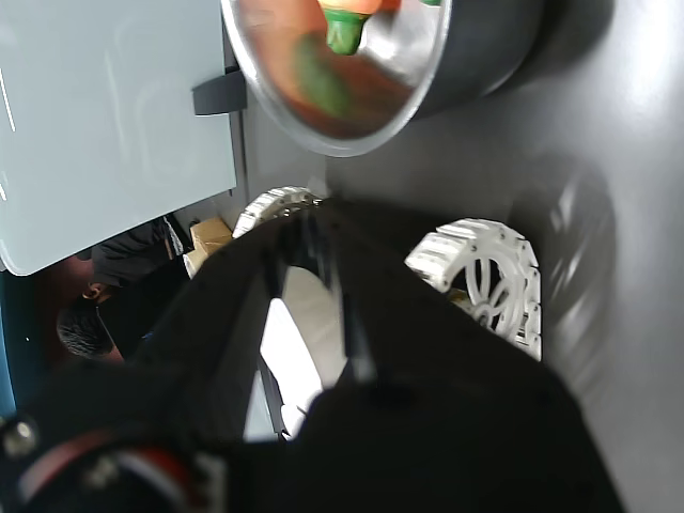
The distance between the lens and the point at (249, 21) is 29 cm.
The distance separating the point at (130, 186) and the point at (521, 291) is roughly 48 cm.
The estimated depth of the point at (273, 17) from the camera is 30 cm.
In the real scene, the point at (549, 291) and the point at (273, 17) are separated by 27 cm, point to point.
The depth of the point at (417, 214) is 36 cm.
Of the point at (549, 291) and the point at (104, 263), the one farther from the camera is the point at (104, 263).
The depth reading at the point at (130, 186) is 54 cm.
